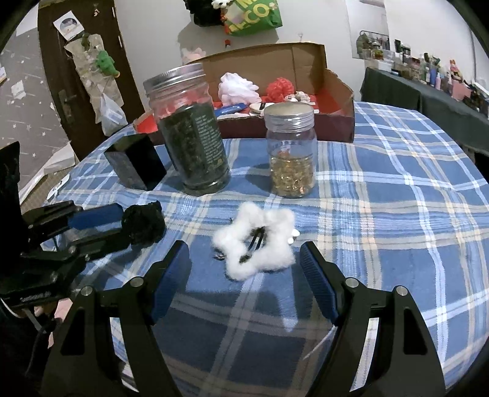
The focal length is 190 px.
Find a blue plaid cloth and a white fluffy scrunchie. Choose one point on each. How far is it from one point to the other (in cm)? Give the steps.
Blue plaid cloth: pixel (396, 208), depth ≈ 12.9 cm
White fluffy scrunchie: pixel (275, 255), depth ≈ 11.5 cm
Difference across the image ≈ 12.2 cm
Depth difference = 12.9 - 11.5 = 1.4 cm
Straight-line distance = √(difference across the image² + depth difference²) = √(12.2² + 1.4²) = 12.3 cm
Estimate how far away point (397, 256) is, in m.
0.100
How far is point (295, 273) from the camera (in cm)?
11.6
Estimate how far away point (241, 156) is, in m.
0.234
